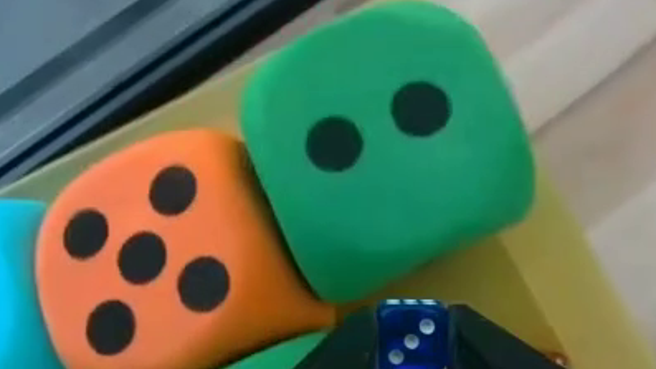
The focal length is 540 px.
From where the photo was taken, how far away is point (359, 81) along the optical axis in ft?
0.530

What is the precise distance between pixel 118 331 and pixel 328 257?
0.222ft

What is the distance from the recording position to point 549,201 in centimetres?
22.8

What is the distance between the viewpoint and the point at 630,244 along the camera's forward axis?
0.696ft

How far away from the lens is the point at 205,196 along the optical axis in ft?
0.551

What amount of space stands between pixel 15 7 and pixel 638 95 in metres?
1.790

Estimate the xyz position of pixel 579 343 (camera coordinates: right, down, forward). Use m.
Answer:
(0.100, 0.063, 0.202)

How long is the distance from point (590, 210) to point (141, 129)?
0.218 metres

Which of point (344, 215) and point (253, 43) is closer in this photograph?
point (344, 215)

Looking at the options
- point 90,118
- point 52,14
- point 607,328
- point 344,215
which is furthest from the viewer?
point 52,14

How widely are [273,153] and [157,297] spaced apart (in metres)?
0.056

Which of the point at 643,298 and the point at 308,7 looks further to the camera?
the point at 308,7

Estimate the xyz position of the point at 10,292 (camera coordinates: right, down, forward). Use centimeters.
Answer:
(-10.1, 3.5, 17.5)

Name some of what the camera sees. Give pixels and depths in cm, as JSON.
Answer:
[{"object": "tiny blue die", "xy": [412, 340], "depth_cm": 10.2}]

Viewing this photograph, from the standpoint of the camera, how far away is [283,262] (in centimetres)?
16.2

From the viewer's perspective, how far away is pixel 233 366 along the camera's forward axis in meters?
0.152

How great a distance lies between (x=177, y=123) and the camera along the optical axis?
27.7 centimetres

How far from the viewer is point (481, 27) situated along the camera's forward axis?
0.272m
